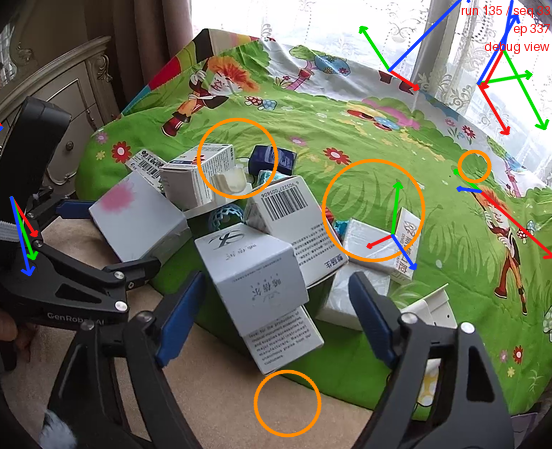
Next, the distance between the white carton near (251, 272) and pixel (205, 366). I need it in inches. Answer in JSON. {"value_in": 3.8}
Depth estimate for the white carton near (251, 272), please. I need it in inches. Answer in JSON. {"value_in": 3.8}
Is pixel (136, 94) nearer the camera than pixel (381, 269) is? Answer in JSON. {"value": false}
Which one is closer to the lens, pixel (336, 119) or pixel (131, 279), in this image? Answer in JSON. {"value": "pixel (131, 279)"}
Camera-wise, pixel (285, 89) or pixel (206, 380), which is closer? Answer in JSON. {"value": "pixel (206, 380)"}
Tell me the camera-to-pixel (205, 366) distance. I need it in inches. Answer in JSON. {"value_in": 5.2}
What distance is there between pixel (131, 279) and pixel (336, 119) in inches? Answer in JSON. {"value_in": 15.0}
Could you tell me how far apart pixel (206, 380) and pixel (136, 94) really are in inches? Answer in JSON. {"value_in": 28.0}
